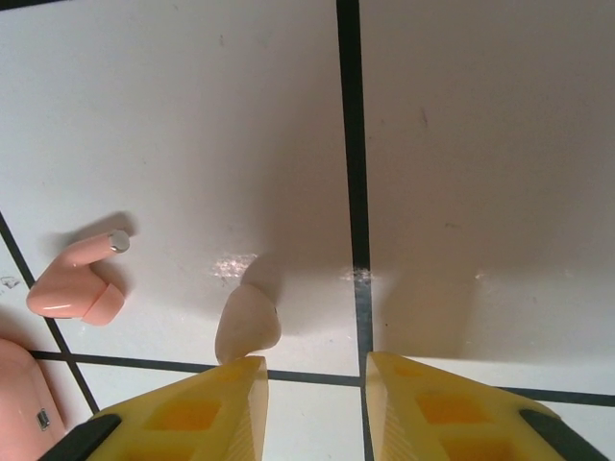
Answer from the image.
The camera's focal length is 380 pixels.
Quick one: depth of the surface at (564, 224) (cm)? 7.5 cm.
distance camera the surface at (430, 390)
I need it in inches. 2.7 in.
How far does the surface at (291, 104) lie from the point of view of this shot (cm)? 7.5 cm.
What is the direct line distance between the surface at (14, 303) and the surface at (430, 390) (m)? 0.126 m.
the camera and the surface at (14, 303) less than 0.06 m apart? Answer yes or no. No.
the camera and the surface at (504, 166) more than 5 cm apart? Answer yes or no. Yes.
